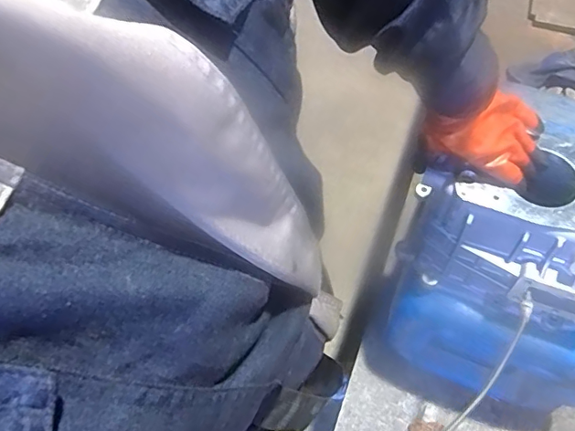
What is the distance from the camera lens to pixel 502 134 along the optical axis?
49.6cm

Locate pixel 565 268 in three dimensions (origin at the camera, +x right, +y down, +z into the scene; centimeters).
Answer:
(29.6, 5.7, 51.8)

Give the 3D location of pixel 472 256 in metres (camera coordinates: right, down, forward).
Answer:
(0.214, 0.047, 0.572)

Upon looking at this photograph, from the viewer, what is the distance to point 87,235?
0.165m

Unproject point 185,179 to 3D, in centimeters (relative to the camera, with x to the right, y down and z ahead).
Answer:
(-3.2, -1.1, 16.5)

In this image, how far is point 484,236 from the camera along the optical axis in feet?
1.779

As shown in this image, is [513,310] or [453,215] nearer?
[453,215]

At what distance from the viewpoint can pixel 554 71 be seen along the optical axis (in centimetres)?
106.7

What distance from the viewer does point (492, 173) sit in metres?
0.507

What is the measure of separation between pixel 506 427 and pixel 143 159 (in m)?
0.778

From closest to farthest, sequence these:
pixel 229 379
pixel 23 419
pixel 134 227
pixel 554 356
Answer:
pixel 23 419 → pixel 134 227 → pixel 229 379 → pixel 554 356

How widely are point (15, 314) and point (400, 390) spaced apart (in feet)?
2.429

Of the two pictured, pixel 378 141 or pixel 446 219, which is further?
pixel 378 141

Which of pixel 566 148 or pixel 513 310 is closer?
pixel 566 148

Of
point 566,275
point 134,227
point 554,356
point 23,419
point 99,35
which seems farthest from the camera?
point 554,356

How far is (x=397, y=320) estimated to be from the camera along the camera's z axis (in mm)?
692

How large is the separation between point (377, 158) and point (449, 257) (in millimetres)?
948

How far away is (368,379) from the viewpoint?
820 mm

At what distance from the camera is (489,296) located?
607 mm

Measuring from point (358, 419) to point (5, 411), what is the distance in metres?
0.710

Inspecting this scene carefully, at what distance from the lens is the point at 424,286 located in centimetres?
64.4

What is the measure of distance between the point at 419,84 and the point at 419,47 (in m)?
0.049

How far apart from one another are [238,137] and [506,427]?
0.758 meters
